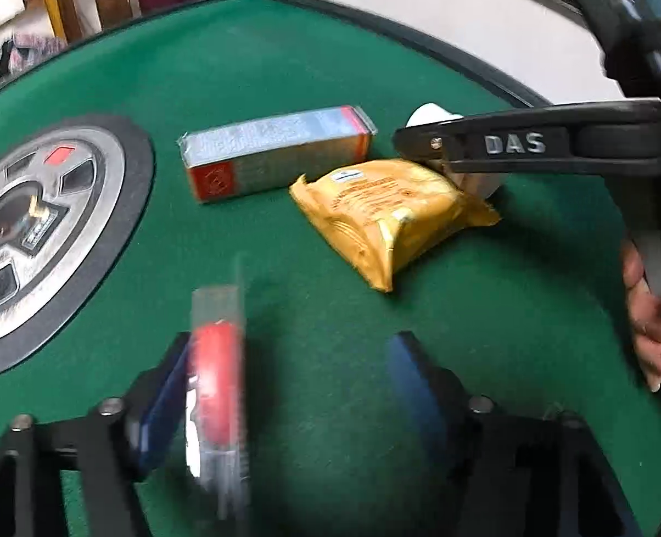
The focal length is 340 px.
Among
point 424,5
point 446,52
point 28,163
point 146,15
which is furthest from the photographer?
point 424,5

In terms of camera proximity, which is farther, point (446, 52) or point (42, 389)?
point (446, 52)

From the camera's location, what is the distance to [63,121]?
20.3 centimetres

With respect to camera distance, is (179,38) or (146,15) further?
(146,15)

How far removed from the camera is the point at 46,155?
0.576 ft

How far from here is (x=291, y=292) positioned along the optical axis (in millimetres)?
134

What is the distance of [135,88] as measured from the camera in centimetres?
23.1

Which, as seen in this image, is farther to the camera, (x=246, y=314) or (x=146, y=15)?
(x=146, y=15)

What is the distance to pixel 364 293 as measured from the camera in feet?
0.447

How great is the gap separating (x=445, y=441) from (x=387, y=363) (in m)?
0.053

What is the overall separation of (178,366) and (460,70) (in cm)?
33.5

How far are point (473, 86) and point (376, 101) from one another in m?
0.115

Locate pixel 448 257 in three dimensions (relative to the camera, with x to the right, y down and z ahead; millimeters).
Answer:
(54, -4, 149)

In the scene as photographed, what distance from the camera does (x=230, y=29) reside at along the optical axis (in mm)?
315

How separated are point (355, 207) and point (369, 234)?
0.013 meters

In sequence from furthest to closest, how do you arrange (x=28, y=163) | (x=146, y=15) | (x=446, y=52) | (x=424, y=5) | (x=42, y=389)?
(x=424, y=5), (x=146, y=15), (x=446, y=52), (x=28, y=163), (x=42, y=389)

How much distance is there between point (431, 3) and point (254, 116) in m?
1.052

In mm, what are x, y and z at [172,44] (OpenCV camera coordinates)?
(-174, -254, 291)

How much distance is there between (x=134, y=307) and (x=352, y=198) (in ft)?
0.332

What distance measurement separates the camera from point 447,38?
0.869 m

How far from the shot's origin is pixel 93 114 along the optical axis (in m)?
0.208

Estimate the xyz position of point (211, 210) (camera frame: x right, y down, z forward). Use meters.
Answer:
(-0.058, -0.028, 0.156)

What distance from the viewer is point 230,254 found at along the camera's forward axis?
0.467ft
